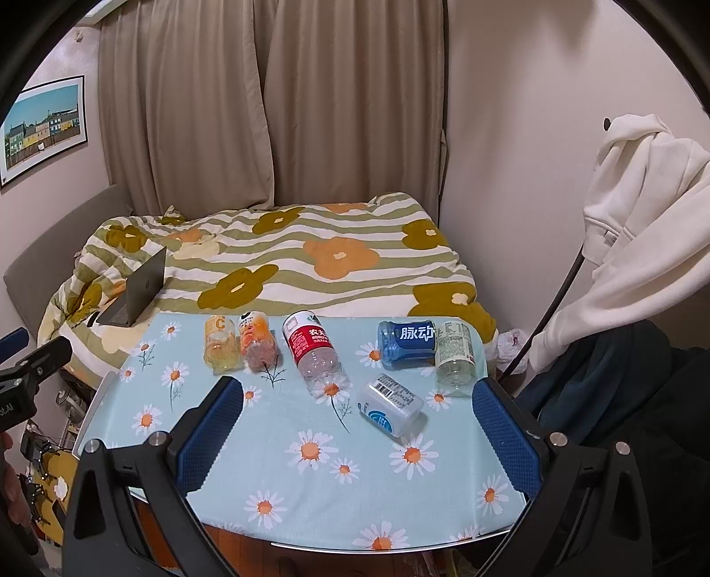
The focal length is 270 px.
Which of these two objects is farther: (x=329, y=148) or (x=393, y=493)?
(x=329, y=148)

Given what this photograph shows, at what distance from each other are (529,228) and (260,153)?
129.1cm

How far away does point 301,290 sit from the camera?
2.779 ft

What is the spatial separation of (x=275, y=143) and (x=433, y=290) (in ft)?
3.986

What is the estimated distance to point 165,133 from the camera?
3.710 ft

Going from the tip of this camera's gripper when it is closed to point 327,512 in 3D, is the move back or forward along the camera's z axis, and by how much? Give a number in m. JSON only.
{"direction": "forward", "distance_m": 0.123}

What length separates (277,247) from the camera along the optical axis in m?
1.042

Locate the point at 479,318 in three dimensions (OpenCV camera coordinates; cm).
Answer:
(30.3, 3.9, 61.8)

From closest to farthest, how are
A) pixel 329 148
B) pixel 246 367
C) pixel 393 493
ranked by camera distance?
pixel 393 493
pixel 246 367
pixel 329 148

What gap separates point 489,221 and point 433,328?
0.800 m

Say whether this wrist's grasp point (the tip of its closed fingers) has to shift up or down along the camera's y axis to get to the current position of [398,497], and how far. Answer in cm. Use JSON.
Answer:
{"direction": "down", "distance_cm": 20.1}

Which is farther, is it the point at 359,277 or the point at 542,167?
the point at 359,277

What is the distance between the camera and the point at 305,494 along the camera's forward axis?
27.1 centimetres

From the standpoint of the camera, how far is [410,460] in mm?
306

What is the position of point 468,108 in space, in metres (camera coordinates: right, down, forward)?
(0.524, -0.902, 0.948)

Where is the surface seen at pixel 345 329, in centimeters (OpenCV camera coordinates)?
(-1.8, 5.0, 49.4)

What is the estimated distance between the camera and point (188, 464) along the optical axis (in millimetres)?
60

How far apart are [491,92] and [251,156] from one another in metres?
1.244

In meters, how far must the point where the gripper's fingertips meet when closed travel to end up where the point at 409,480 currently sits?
0.251

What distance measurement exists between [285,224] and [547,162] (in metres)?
1.103

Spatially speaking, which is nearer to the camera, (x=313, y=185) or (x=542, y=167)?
(x=542, y=167)

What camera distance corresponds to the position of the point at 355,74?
107.3 centimetres

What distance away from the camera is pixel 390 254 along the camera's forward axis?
102.7cm

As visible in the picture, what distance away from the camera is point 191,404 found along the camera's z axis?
35.8cm

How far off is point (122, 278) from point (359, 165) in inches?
55.86

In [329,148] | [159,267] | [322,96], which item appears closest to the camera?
[159,267]

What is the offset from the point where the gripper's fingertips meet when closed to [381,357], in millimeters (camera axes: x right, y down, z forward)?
(41, 52, 302)
